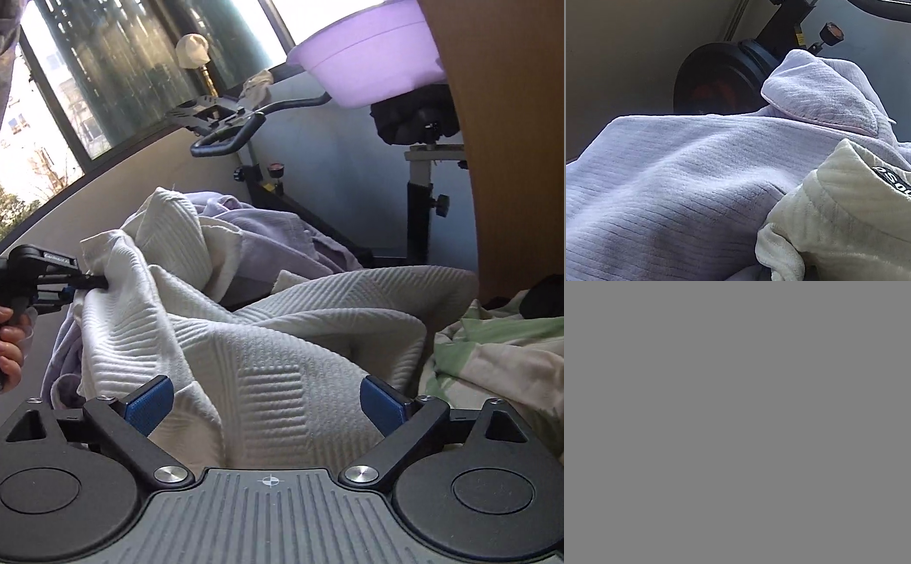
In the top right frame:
the cream ribbed garment seen at (x=889, y=227) camera depth: 116 mm
depth at the lilac garment seen at (x=632, y=203): 166 mm
pixel (x=786, y=85) z-depth: 244 mm
closer to viewer pixel (x=815, y=89) vs pixel (x=870, y=189): Pixel (x=870, y=189)
farther item, pixel (x=597, y=193) vs pixel (x=874, y=261): Pixel (x=597, y=193)
the lilac garment seen at (x=632, y=203) distance from the cream ribbed garment seen at (x=889, y=227): 115 mm
true distance pixel (x=682, y=243) to pixel (x=815, y=89): 135 mm
pixel (x=682, y=243) camera range: 153 mm
